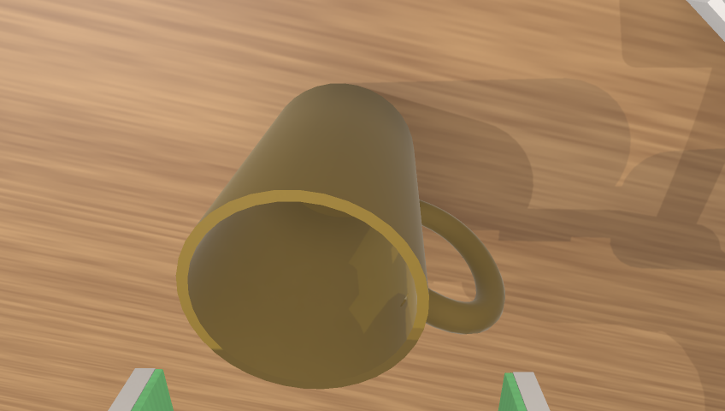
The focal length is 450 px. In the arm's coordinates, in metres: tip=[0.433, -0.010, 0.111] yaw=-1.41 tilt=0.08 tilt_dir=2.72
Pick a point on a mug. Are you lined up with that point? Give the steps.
Mug: at (322, 261)
Where the gripper would land: (359, 211)
Error right in the picture ≈ -0.013 m
Error up in the picture ≈ -0.003 m
Picture right, in the arm's axes = (cos(yaw), sin(yaw)) = (cos(-1.41), sin(-1.41)) = (0.160, -0.987)
Picture up, in the arm's axes = (-sin(yaw), cos(yaw)) = (0.987, 0.160)
Move = error right · picture right + error up · picture up = -0.013 · (0.160, -0.987) + (-0.003) · (0.987, 0.160) = (-0.005, 0.012) m
Goal = tip + move = (0.433, -0.010) + (-0.005, 0.012) = (0.428, 0.002) m
Distance to move = √((-0.005)² + 0.012²) = 0.013 m
Lined up (within 0.02 m)? 0.013 < 0.02, so yes
